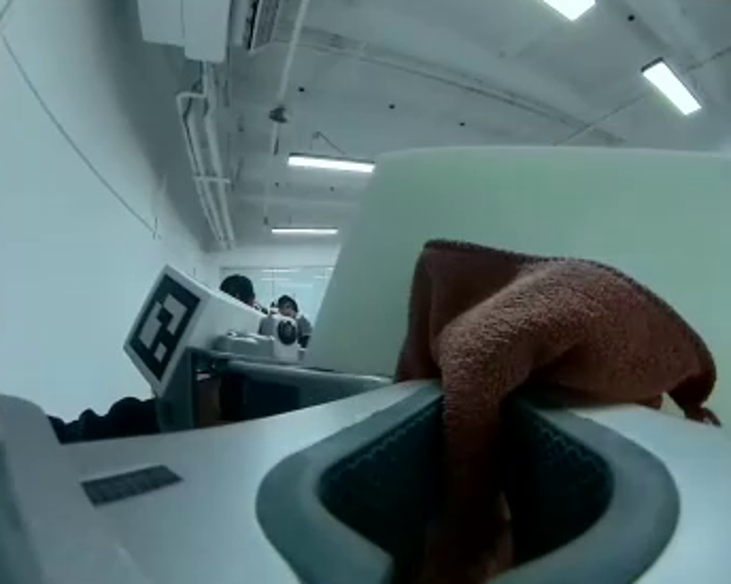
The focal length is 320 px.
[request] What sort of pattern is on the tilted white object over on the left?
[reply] It has a black square with a blocky white pattern inside, like a printed marker.
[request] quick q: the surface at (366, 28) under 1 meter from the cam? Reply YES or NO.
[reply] NO
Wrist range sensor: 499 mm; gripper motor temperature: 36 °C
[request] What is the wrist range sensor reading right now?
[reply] The wrist range sensor reads 499 mm.
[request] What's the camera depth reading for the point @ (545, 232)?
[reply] 0.14 meters, roughly.
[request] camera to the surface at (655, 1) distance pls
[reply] 1.11 meters from the camera.
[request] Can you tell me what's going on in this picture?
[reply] A brown cloth is draped over a pale surface and hangs down in front of the camera, in a white room with ceiling lights and a couple of people in the background.
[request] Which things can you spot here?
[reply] I can see a brown cloth, a pale green panel, a black-and-white marker, ceiling lights, pipes and two people in the background.
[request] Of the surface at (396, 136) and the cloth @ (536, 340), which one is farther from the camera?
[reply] It's the surface at (396, 136).
